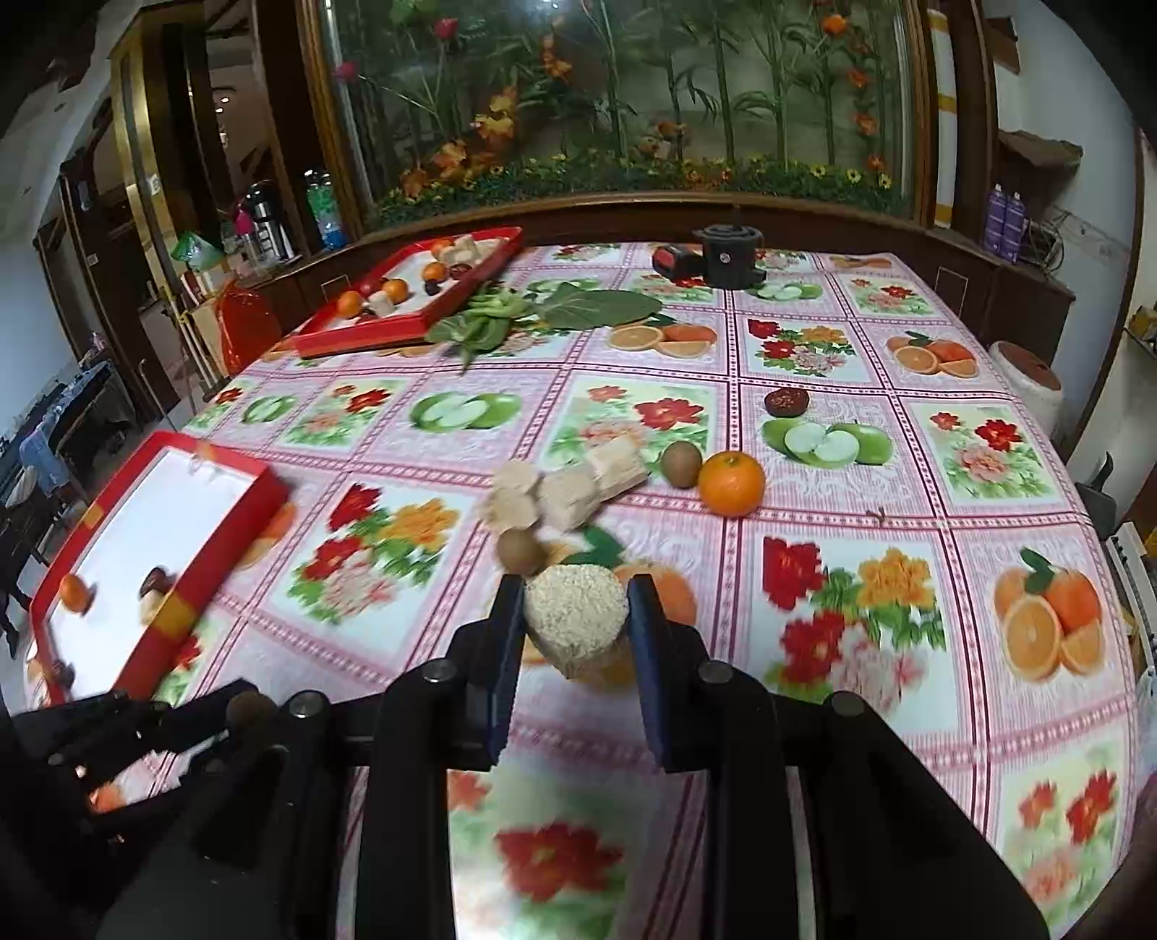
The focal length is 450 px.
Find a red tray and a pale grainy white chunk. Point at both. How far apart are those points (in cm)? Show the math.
Red tray: at (319, 338), depth: about 41.6 cm
Pale grainy white chunk: at (576, 605), depth: about 11.1 cm
Gap in the image plane: about 33.6 cm
Depth gap = 41.6 - 11.1 = 30.5 cm
Total distance = sqrt(gap in the image plane^2 + depth gap^2) = sqrt(33.6^2 + 30.5^2) = 45.4 cm
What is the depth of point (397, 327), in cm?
38.9
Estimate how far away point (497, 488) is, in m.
0.22
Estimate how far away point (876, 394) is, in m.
0.26
